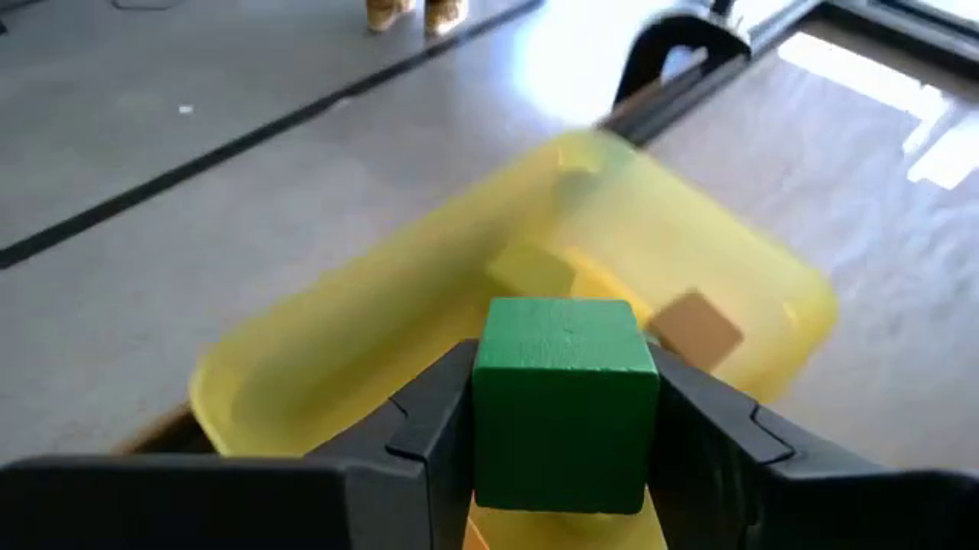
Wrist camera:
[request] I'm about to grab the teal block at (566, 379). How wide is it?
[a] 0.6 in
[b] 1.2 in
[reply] b
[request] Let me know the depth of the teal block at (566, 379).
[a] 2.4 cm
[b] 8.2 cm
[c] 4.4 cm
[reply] b
